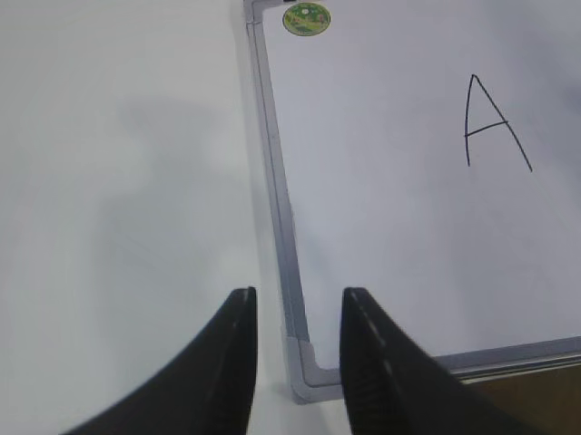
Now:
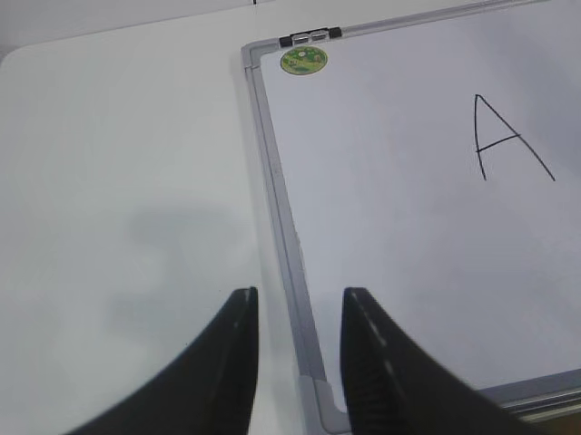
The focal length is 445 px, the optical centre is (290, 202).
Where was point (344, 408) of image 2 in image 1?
[323, 366]
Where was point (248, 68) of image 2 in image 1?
[249, 24]
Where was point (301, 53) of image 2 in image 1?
[305, 11]
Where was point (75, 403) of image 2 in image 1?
[88, 349]
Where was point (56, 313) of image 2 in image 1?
[66, 265]
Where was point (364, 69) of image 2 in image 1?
[367, 35]
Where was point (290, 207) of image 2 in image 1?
[285, 178]
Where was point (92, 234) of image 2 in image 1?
[95, 190]
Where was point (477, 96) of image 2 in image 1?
[473, 76]
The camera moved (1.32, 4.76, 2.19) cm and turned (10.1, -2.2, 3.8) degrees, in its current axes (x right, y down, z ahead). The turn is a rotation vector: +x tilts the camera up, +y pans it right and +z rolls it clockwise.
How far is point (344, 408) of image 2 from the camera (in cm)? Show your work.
Match in image 1: (323, 366)
Lens distortion: small
Without the rotation = (323, 366) rotated by (-10.1, 2.2, -3.8) degrees = (358, 460)
Shift in y = 460 - 408 = 52 px
Pixels from centre = 460 - 202 = 258 px
Depth = (focal length × move down - pixels from centre × move ahead) / shift = (445 × 4.76 - 258 × 2.19) / 52 = (2118.2 - 565.02) / 52 = 1553.18 / 52 = 29.9 cm
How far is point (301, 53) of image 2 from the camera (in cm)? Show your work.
Match in image 1: (305, 11)
Lens distortion: small
Without the rotation = (305, 11) rotated by (-10.1, 2.2, -3.8) degrees = (311, 97)
Shift in y = 97 - 53 = 44 px
Pixels from centre = 97 - 202 = -105 px
Depth = (focal length × move down - pixels from centre × move ahead) / shift = (445 × 4.76 - (-105) × 2.19) / 44 = (2118.2 - (-229.95)) / 44 = 2348.15 / 44 = 53.4 cm
